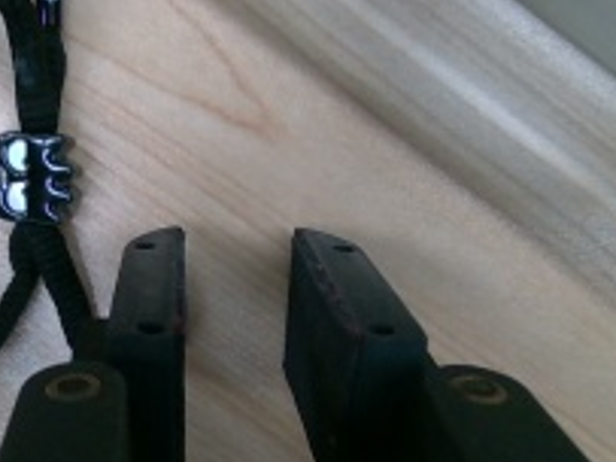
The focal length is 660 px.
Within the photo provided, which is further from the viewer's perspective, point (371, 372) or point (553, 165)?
point (553, 165)

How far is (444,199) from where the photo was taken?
11.2cm

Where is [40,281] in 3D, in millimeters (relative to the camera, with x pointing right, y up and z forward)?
(-44, -8, 104)

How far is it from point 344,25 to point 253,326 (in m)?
0.050

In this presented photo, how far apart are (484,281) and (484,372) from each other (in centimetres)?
4.0

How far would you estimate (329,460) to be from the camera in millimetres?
79

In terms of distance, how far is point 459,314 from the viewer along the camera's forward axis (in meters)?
0.115

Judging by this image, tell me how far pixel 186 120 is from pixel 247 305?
0.105 ft

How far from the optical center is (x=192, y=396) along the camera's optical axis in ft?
0.364

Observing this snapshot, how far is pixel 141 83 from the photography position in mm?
103

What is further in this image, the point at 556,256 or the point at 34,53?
the point at 556,256

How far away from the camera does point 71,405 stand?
0.207ft

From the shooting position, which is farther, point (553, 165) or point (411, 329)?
point (553, 165)

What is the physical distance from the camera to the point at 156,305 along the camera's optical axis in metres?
0.074

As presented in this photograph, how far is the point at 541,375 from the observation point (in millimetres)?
118

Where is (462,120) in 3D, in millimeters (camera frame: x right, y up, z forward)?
(24, 17, 111)

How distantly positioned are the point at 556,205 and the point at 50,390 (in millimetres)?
85
